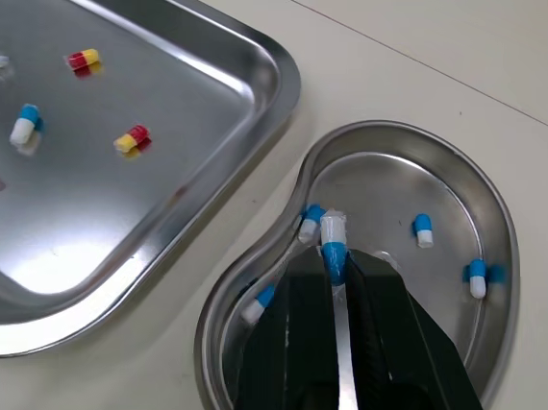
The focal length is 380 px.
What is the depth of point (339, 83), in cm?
24.1
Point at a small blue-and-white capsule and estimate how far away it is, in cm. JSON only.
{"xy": [476, 266], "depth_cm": 18.2}
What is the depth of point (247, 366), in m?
0.06
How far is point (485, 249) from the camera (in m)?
0.19
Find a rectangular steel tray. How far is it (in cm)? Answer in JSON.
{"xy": [89, 215], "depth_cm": 17.8}
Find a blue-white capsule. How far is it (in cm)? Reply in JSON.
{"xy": [423, 228], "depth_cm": 19.1}
